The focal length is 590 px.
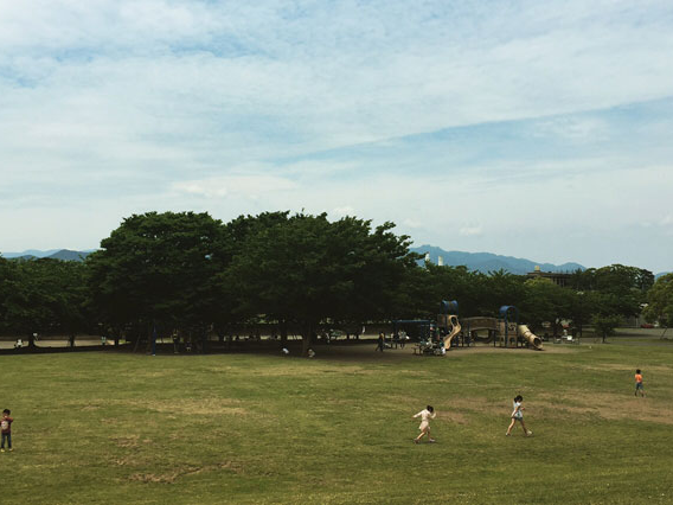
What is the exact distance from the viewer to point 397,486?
55.0ft

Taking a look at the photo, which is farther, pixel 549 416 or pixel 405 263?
pixel 405 263

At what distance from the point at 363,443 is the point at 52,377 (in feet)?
79.9

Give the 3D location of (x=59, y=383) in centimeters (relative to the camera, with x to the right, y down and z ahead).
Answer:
(-1631, 772, 3453)

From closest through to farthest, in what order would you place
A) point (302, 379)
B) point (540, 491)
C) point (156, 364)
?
point (540, 491)
point (302, 379)
point (156, 364)

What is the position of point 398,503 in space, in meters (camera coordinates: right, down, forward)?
(1.57, 6.32, 14.78)

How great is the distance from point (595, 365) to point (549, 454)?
30.4m

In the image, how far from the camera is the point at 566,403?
30304mm

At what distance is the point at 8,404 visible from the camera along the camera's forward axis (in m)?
27.8

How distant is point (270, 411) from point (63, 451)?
30.7ft

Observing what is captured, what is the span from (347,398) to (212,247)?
113 ft

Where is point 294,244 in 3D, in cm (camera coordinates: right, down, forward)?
(-390, -71, 5430)

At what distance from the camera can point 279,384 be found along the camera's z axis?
116 feet

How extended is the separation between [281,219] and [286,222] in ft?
7.71

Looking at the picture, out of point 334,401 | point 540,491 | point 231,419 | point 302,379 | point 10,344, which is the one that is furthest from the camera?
point 10,344

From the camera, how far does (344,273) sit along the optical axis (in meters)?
52.4

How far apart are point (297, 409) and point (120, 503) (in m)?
13.0

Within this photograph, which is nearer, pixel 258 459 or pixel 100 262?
pixel 258 459

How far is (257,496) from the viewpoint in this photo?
52.6 feet

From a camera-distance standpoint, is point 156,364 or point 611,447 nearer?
point 611,447

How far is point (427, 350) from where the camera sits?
56.4m

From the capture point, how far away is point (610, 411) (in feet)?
92.7

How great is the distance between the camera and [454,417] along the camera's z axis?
26682mm
